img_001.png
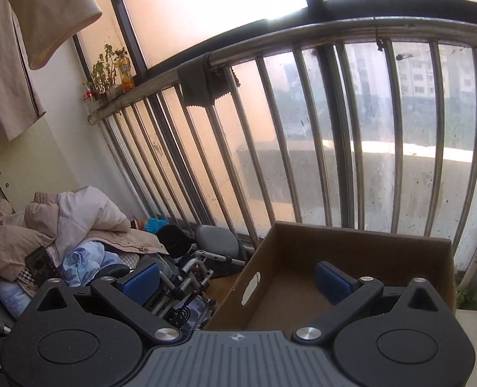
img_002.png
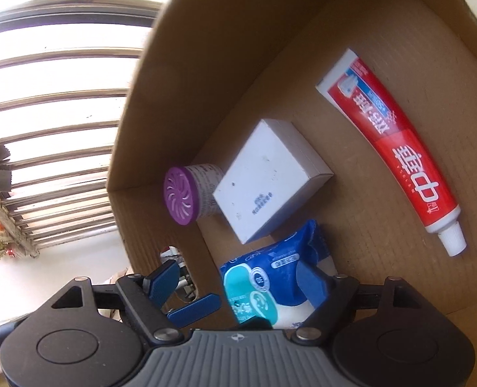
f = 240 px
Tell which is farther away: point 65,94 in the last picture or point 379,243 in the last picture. point 65,94 in the last picture
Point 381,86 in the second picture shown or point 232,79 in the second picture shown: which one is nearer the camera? point 381,86 in the second picture shown
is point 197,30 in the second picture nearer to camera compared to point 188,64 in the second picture yes
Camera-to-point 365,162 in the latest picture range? approximately 151 mm
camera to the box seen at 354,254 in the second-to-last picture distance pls approximately 420 mm
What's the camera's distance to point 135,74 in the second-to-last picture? approximately 964 mm
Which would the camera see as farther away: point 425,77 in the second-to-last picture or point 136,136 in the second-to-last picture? point 136,136 in the second-to-last picture
